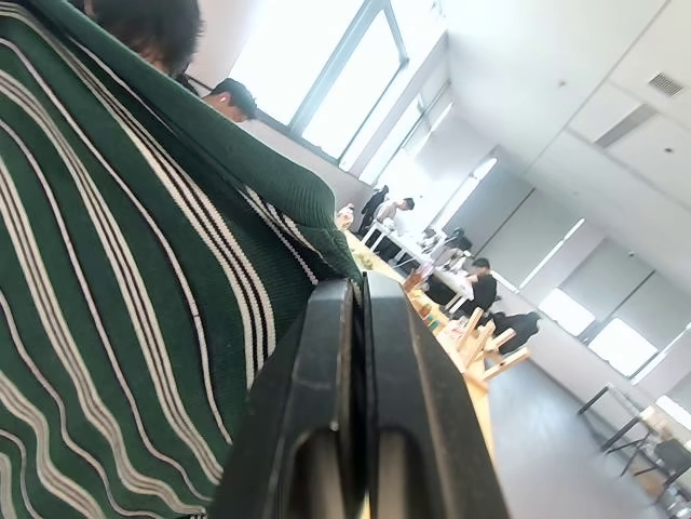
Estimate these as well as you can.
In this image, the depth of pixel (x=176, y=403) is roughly 0.128 meters.
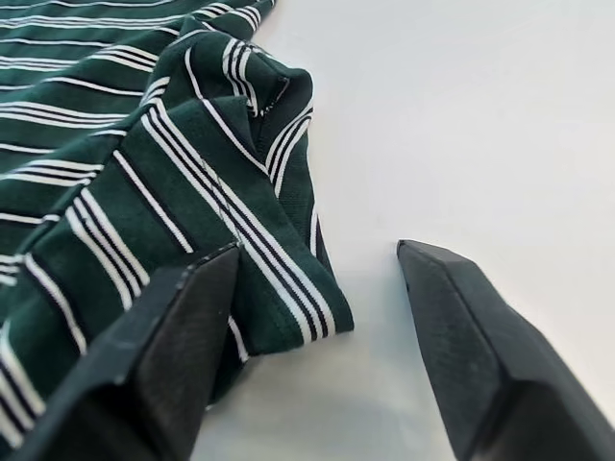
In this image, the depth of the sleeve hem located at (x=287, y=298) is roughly 0.092 meters.
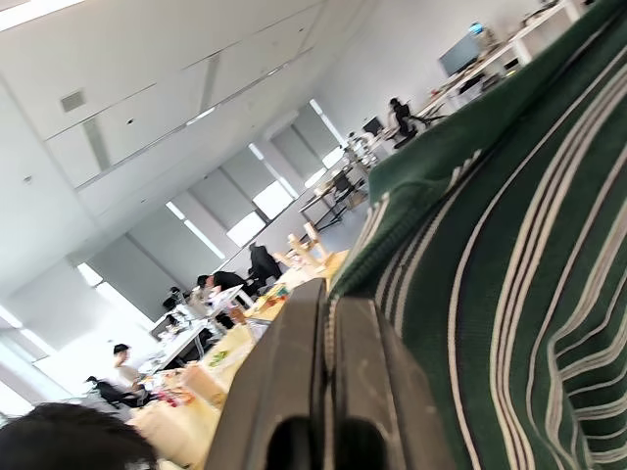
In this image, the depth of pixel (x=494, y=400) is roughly 0.099 meters.
